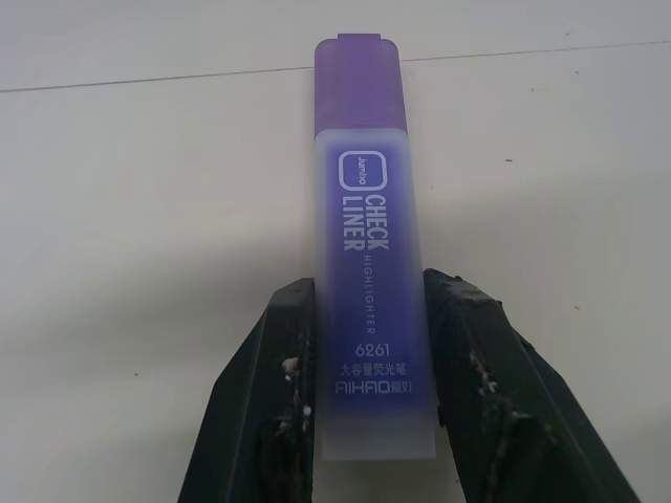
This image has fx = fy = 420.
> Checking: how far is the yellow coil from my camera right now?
Can't see any yellow coil
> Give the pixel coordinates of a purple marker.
364,210
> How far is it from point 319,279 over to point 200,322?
4 centimetres
